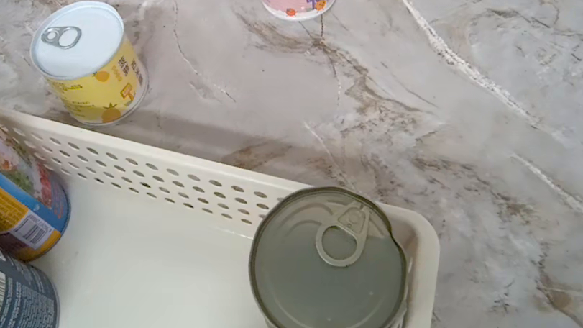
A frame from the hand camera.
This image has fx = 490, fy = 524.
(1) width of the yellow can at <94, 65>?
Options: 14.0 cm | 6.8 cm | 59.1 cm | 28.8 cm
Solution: 6.8 cm
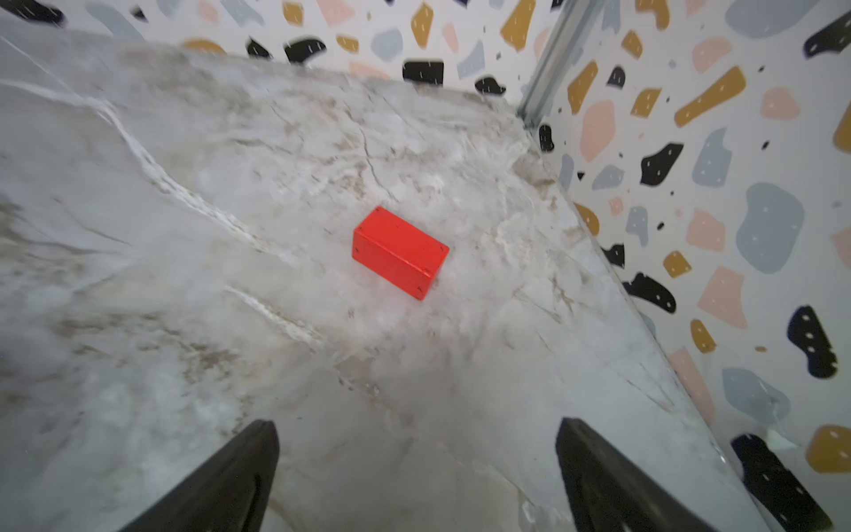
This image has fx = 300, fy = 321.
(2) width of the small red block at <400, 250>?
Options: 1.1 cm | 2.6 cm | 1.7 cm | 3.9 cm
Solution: 3.9 cm
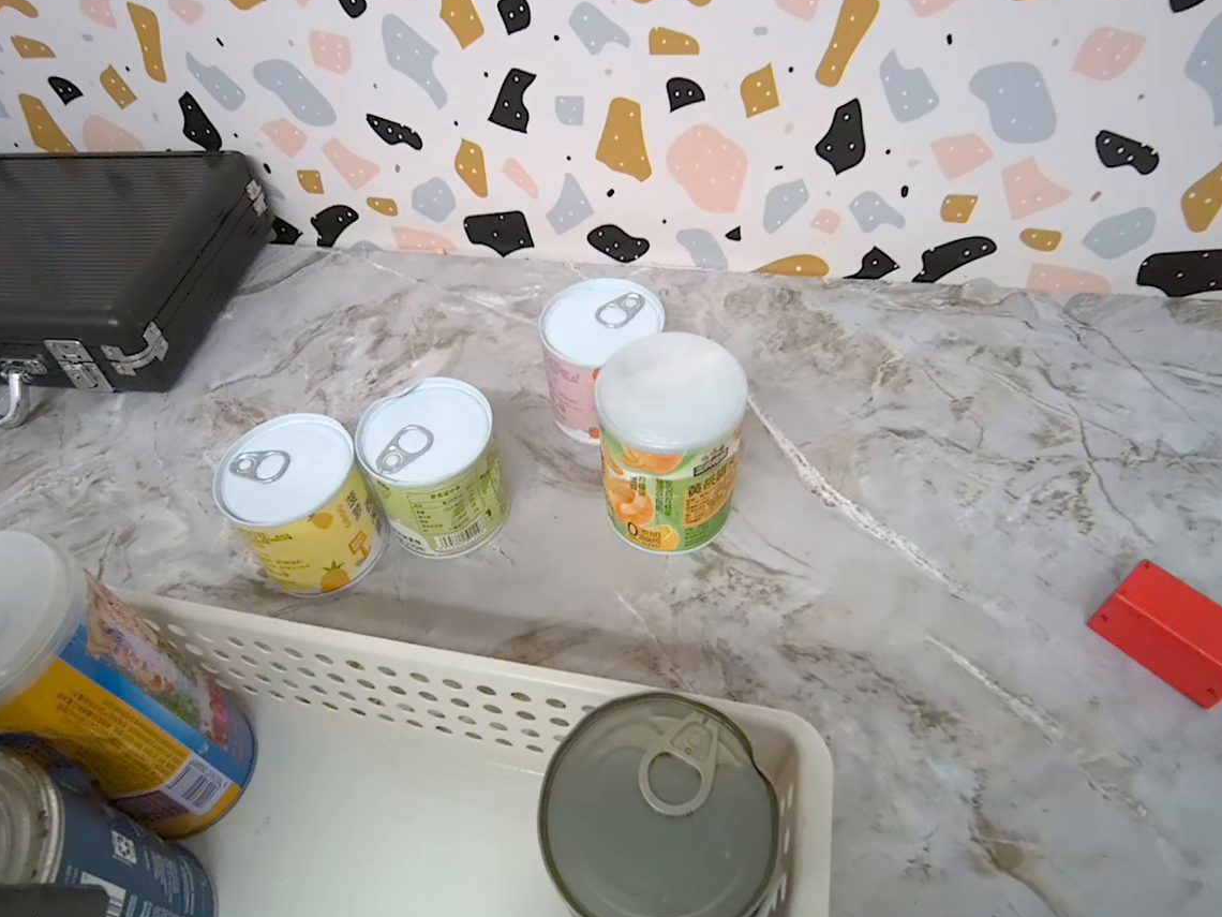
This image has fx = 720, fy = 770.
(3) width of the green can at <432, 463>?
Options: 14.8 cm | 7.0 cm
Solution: 7.0 cm
